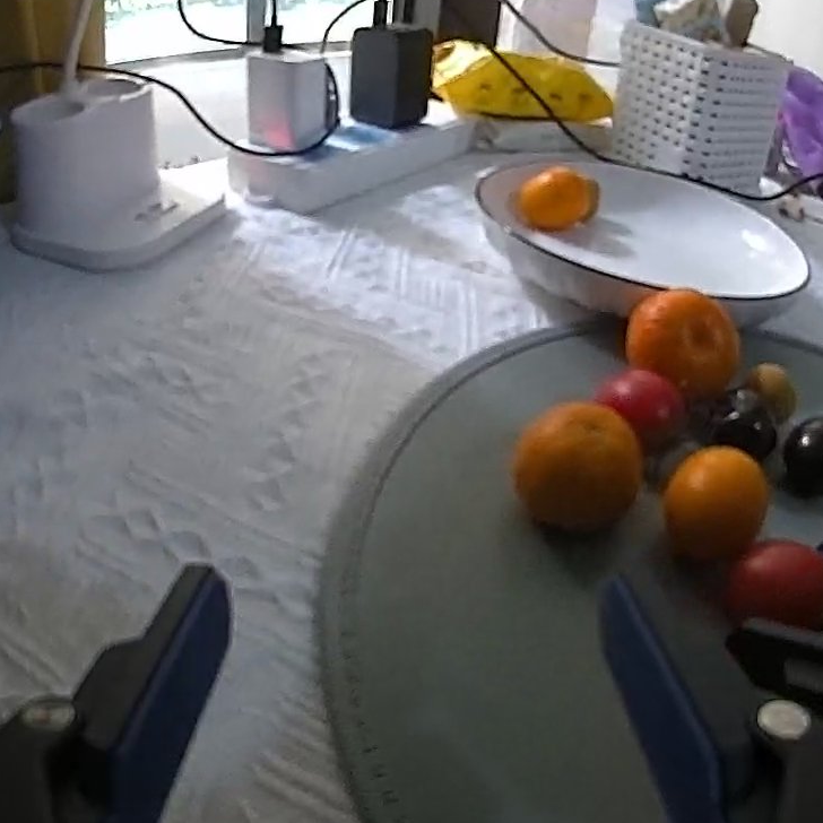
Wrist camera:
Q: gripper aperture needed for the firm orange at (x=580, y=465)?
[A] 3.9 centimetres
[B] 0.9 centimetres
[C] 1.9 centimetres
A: [A]
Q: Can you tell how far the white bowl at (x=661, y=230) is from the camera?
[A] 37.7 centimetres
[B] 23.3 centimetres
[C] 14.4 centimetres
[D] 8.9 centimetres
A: [A]
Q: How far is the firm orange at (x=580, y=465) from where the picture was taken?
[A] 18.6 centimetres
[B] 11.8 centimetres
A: [A]
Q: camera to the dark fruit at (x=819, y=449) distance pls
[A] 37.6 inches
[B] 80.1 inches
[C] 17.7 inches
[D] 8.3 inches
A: [D]
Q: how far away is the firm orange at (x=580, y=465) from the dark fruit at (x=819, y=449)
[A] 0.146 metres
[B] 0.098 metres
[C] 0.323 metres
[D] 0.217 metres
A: [B]
